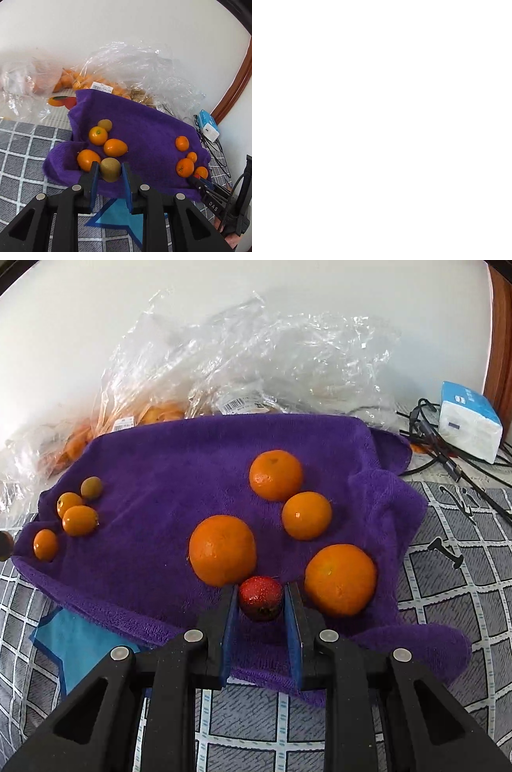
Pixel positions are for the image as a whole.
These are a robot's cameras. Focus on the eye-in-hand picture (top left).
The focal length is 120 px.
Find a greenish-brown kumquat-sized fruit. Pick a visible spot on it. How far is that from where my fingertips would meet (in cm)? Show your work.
Where the fingertips would meet: at (109, 165), depth ≈ 13.1 cm
Greenish-brown kumquat-sized fruit: at (110, 169), depth ≈ 10.7 cm
Forward = object depth − fingertip depth = 10.7 − 13.1 = -2.4 cm
Right of the fingertips ≈ 0.0 cm
Down from the fingertips ≈ -0.2 cm
Straight-line distance = √(forward² + right² + down²) = √((-2.4)² + 0.0² + (-0.2)²) = 2.4 cm
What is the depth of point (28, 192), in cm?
12.5
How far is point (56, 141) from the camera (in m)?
0.189
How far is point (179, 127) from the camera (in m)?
0.302
